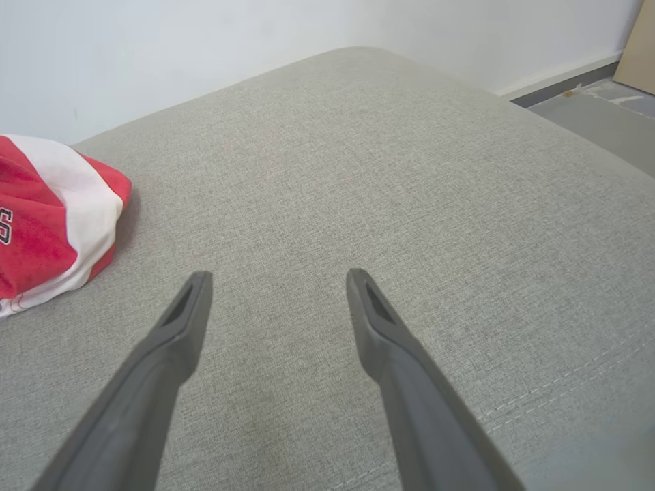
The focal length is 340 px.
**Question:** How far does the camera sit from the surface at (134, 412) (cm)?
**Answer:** The camera is 6 centimeters from the surface at (134, 412).

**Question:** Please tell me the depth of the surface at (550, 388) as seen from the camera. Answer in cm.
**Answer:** Somewhere near 16 centimeters.

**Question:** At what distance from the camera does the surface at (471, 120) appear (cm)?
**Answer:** The depth is 30 centimeters.

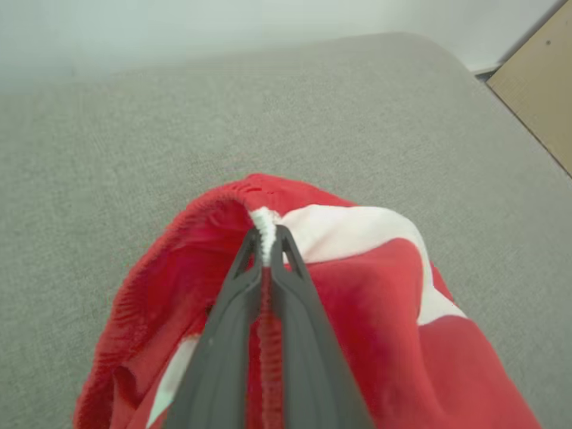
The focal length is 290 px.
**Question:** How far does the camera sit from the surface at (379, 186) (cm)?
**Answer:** The camera is 25 centimeters from the surface at (379, 186).

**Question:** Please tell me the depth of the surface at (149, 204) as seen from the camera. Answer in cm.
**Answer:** Somewhere near 18 centimeters.

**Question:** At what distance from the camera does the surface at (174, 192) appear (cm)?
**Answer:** The depth is 19 centimeters.

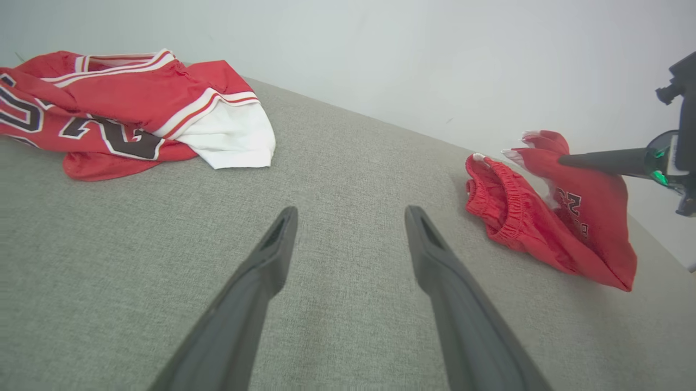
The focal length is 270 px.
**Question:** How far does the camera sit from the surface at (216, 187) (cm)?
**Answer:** The camera is 24 centimeters from the surface at (216, 187).

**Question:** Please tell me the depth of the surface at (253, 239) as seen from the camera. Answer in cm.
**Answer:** Somewhere near 22 centimeters.

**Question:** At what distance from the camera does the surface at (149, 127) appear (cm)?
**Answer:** The depth is 23 centimeters.

